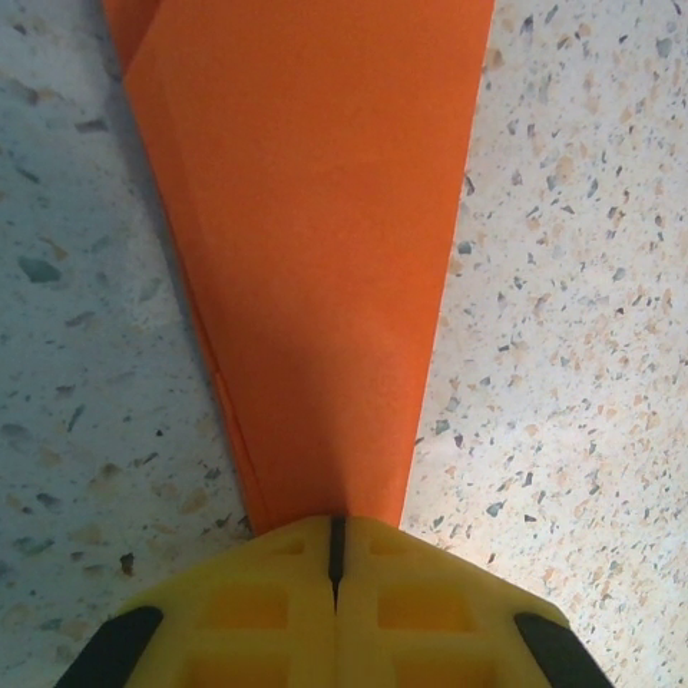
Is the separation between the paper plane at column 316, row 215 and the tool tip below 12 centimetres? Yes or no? Yes
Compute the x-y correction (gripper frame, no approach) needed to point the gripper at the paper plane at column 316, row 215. Left by 0.3 centimetres / up by 5.4 centimetres
